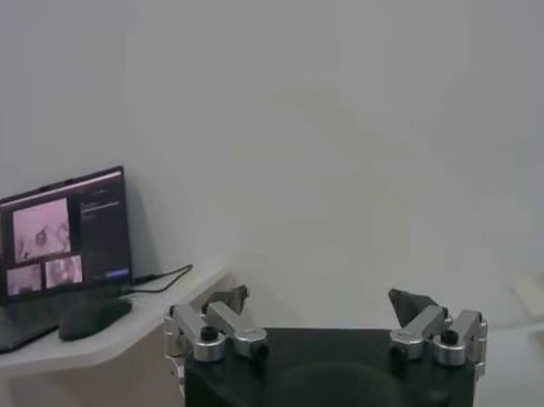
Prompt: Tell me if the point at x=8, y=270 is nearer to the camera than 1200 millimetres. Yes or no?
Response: yes

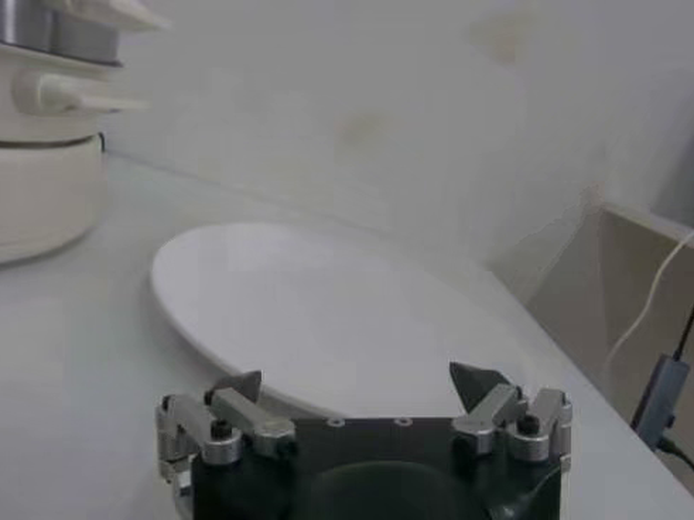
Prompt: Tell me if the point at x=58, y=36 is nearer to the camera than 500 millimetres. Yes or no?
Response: yes

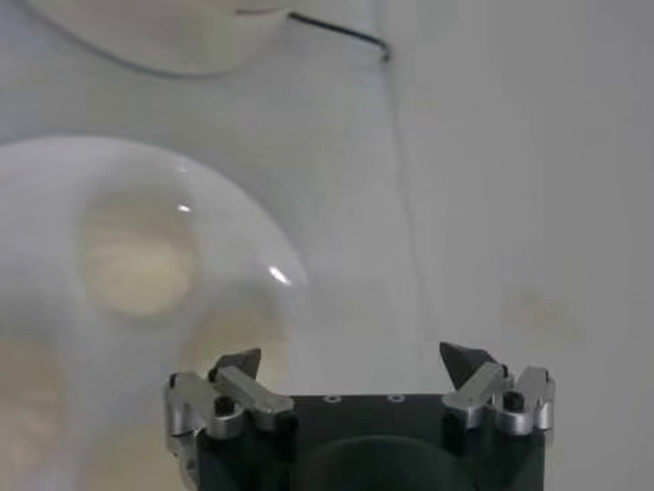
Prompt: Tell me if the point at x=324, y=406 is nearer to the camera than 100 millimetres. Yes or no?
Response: no

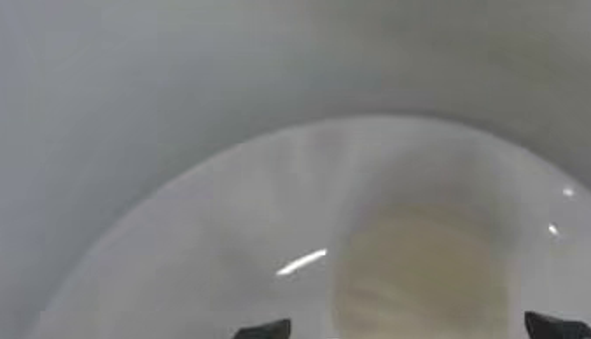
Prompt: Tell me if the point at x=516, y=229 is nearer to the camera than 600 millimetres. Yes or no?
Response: yes

